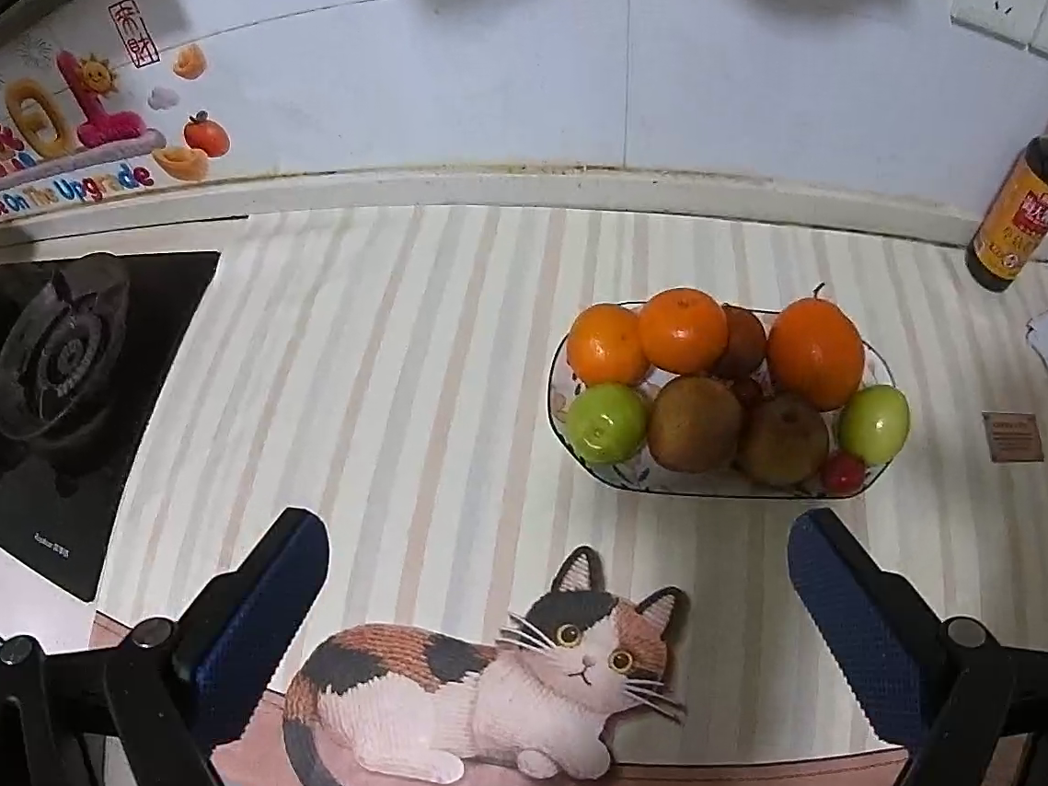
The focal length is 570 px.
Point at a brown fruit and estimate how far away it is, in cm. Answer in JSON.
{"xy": [696, 418], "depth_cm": 34.4}
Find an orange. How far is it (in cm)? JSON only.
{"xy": [681, 326], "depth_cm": 35.7}
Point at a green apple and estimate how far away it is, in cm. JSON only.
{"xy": [604, 418], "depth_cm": 35.2}
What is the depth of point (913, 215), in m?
0.484
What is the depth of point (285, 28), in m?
0.388
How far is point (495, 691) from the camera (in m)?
0.317
